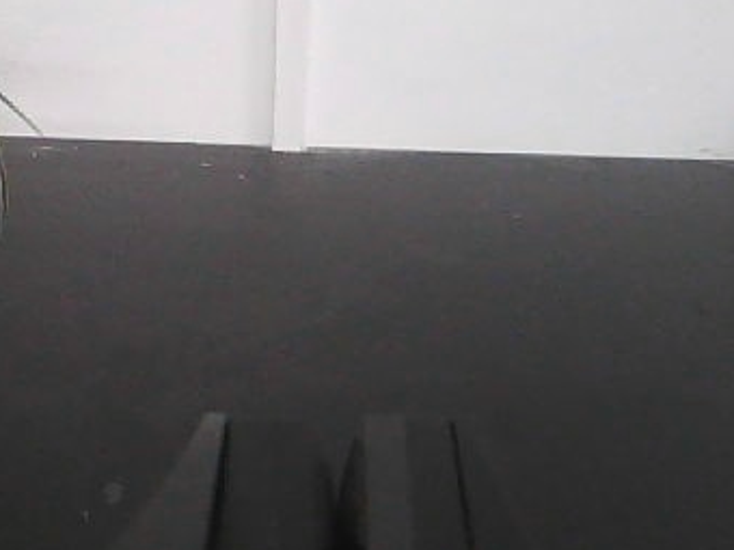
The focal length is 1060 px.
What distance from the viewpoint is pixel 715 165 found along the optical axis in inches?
35.06

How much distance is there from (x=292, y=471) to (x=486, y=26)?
2.557 feet

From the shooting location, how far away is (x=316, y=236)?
690mm

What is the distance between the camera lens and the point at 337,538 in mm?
100

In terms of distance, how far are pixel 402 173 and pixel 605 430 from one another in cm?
37.4

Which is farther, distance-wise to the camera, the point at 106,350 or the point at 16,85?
the point at 16,85

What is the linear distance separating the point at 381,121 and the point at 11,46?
0.974 ft

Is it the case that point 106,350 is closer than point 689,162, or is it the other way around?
point 106,350

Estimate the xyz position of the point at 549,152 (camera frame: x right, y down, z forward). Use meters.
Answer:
(0.154, -0.104, 0.896)

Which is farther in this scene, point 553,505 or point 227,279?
point 227,279

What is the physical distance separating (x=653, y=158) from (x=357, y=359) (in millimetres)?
462

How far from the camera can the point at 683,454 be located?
0.474 metres

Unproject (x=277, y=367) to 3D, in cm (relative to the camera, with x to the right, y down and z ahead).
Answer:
(-4.4, 4.6, 52.5)

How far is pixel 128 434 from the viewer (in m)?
0.462

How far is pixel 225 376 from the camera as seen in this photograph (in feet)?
1.682

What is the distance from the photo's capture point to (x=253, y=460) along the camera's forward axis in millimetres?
109

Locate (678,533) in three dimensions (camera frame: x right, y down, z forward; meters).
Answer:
(0.120, 0.099, 0.421)

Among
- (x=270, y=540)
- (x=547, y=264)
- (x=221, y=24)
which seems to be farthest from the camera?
(x=221, y=24)

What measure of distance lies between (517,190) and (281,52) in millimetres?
216

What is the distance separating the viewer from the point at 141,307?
0.579m

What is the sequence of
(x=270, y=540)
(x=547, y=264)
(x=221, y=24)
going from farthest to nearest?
(x=221, y=24) → (x=547, y=264) → (x=270, y=540)

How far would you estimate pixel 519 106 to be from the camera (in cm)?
87.8

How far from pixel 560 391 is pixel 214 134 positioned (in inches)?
17.27
